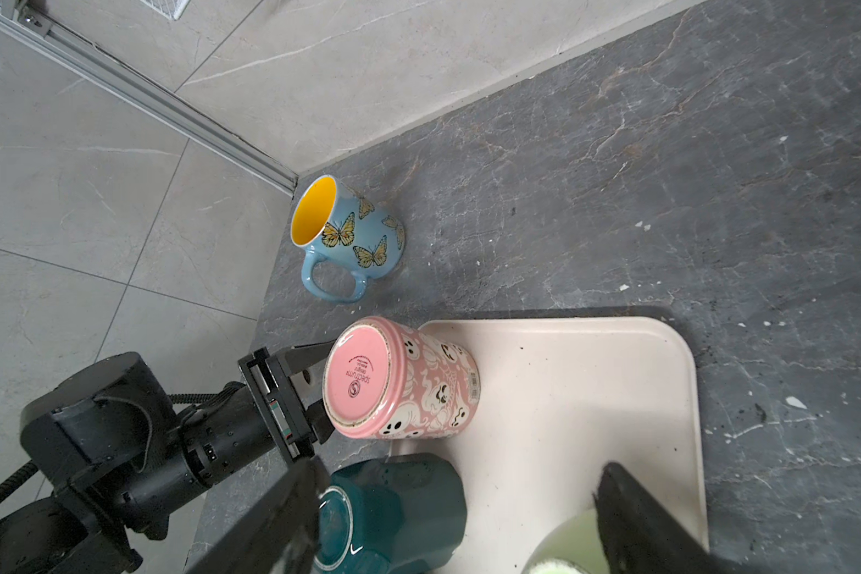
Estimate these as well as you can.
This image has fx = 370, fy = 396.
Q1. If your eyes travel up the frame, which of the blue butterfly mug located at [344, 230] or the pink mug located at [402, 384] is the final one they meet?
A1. The blue butterfly mug.

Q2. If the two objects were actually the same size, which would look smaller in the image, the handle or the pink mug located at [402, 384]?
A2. The handle.

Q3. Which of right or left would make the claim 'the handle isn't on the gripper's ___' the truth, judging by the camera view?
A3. Right.

